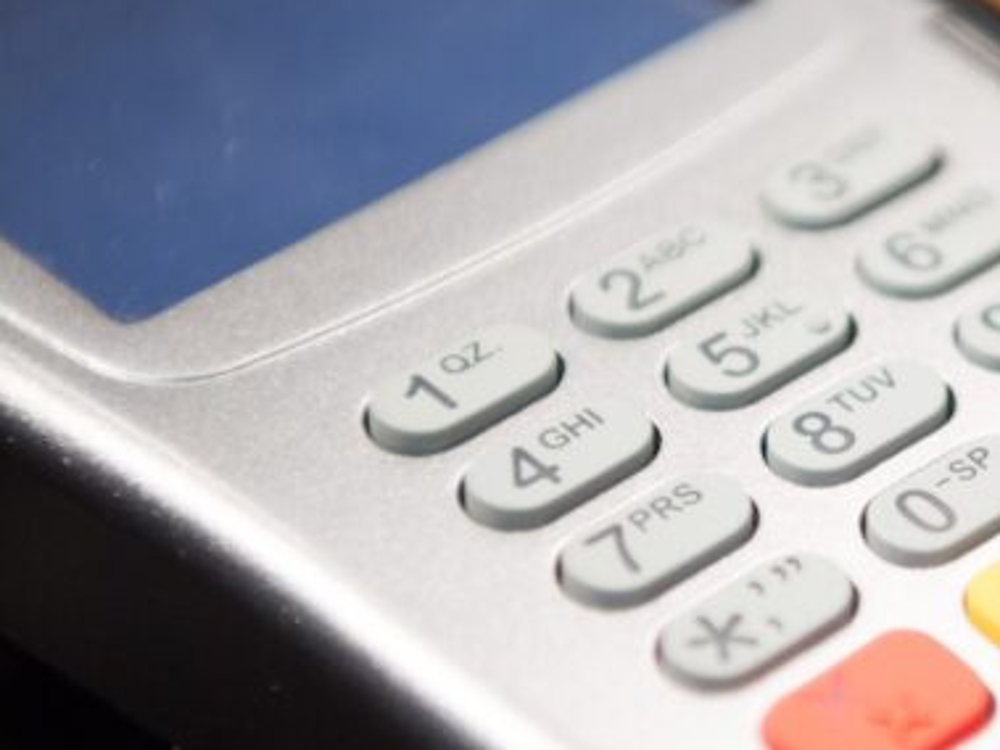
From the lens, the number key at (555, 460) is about 288 millimetres away.
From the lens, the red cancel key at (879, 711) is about 273 millimetres away.
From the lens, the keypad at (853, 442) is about 290 millimetres away.
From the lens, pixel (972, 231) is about 308 millimetres away.
